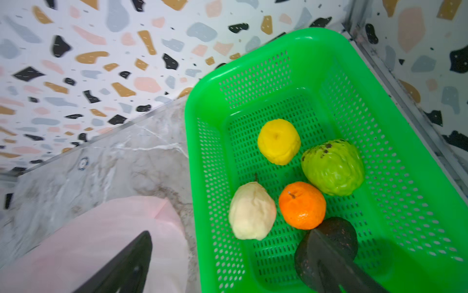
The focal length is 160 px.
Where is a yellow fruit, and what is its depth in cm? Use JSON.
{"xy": [278, 141], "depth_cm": 24.7}
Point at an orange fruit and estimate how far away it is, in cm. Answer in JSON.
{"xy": [303, 204], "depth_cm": 22.1}
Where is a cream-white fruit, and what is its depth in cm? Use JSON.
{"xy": [252, 210], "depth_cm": 22.4}
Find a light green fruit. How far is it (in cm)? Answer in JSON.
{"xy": [332, 165], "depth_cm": 20.9}
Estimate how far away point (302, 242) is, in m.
0.220
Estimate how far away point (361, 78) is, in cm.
20.6
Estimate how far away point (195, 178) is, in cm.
23.7
